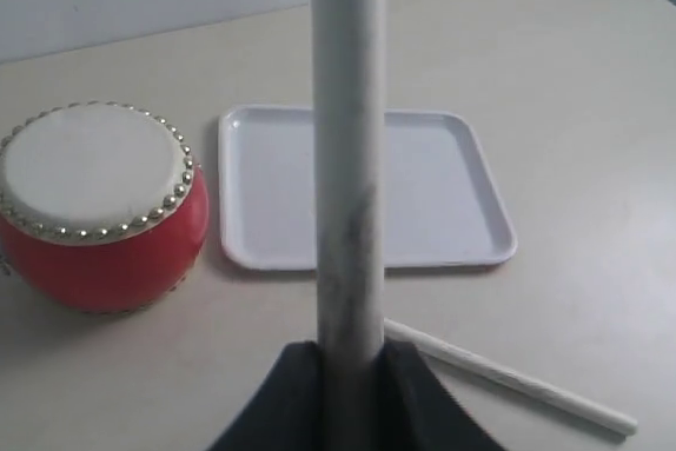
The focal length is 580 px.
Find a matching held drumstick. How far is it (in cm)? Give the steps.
Location: (349, 210)
Edges: (317, 256), (382, 256)
Size in the image = 382 - 317 = 65 px
Actual size: about 1.2 cm
Depth = focal length * actual size / size in the image = 580 * 1.2 / 65 = 10.7 cm
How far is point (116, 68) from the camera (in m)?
0.569
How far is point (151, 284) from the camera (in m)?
0.390
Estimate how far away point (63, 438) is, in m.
0.363
